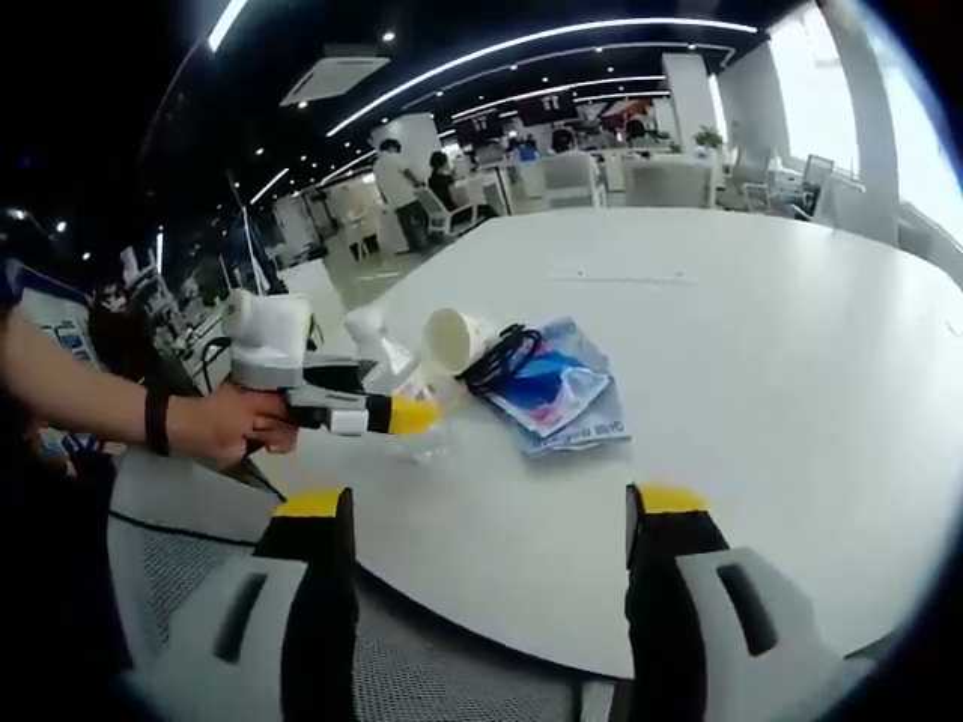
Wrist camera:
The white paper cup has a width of 7 cm.
